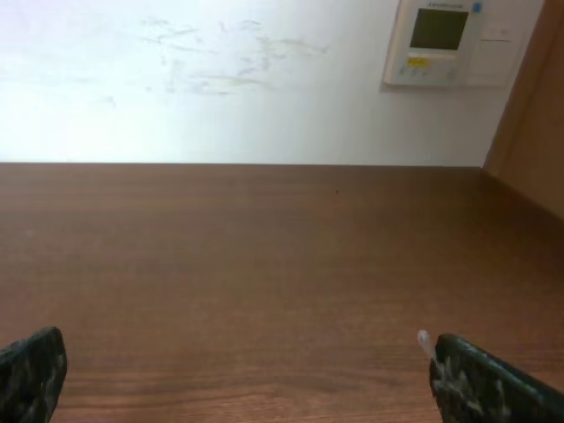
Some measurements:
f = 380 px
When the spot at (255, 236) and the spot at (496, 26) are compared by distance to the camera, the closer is the spot at (255, 236).
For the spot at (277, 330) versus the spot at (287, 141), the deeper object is the spot at (287, 141).
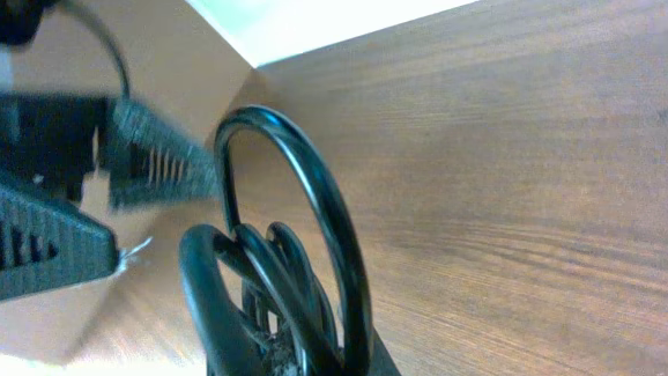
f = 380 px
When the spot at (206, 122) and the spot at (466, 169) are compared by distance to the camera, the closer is the spot at (466, 169).
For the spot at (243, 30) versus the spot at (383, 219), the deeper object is the spot at (243, 30).
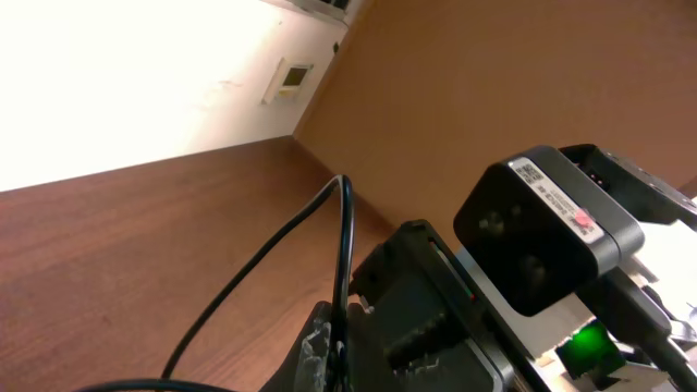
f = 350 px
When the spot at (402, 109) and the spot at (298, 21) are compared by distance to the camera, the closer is the spot at (298, 21).
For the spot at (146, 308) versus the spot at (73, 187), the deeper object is the spot at (73, 187).
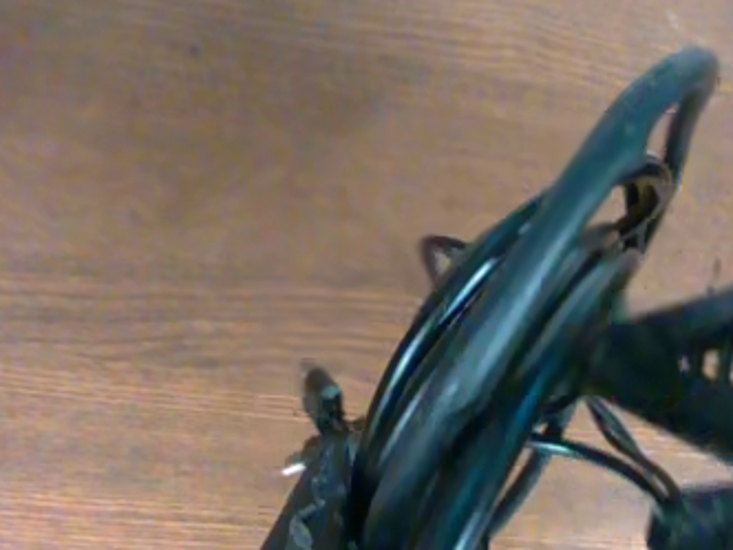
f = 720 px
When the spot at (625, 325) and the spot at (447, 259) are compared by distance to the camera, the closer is the spot at (625, 325).
